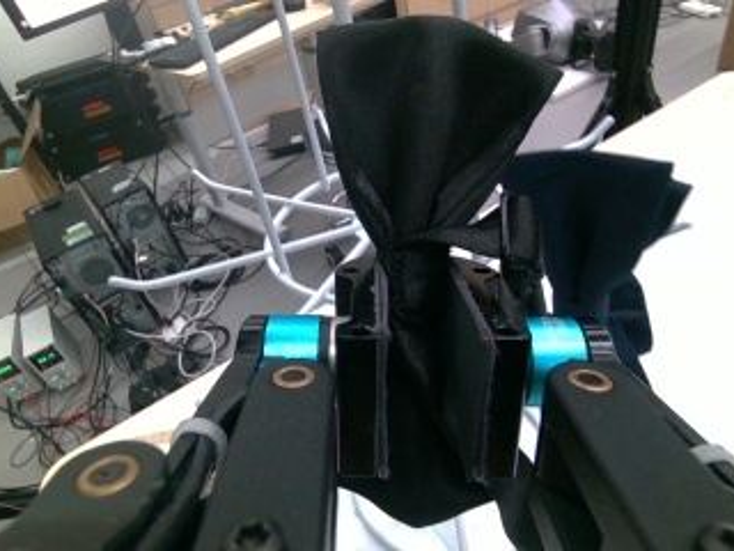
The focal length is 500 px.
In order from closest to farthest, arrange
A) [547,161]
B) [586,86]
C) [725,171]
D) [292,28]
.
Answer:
[547,161]
[725,171]
[292,28]
[586,86]

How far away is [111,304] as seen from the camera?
138.6 cm

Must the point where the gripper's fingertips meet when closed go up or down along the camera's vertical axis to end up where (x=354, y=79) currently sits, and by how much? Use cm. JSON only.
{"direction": "up", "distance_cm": 3.9}

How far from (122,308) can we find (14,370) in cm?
30.9

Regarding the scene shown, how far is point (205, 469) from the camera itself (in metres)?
0.061

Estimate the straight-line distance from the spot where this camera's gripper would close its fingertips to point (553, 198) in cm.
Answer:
6.3

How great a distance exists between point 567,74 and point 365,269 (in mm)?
2489

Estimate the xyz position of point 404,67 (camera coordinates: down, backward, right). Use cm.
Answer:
(-3.3, -8.0, 0.6)

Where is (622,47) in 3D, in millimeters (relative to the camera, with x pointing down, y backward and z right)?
(-626, -1357, 701)

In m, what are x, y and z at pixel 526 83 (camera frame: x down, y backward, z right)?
(-0.032, -0.082, 0.026)

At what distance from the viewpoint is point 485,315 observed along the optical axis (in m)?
0.082

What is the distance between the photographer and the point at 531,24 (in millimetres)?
2291

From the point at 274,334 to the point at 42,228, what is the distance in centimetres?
156.4

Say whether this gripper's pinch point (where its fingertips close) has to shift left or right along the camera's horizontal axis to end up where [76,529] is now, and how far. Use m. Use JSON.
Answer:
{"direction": "left", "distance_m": 0.038}

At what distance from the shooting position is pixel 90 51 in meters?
2.434

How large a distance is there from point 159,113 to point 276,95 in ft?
3.189

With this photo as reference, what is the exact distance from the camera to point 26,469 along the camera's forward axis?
1229 millimetres

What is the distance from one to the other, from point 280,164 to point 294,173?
0.130 m

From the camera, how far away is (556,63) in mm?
2299

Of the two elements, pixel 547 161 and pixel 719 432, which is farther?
pixel 719 432

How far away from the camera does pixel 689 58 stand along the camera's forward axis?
7.370ft

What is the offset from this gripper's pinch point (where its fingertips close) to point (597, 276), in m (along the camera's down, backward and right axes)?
(-0.007, -0.040, 0.062)

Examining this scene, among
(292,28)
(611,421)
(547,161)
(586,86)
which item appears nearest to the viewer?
(611,421)

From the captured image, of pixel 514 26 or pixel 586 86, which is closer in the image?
pixel 586 86

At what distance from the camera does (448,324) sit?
0.292 ft

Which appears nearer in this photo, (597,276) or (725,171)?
(597,276)
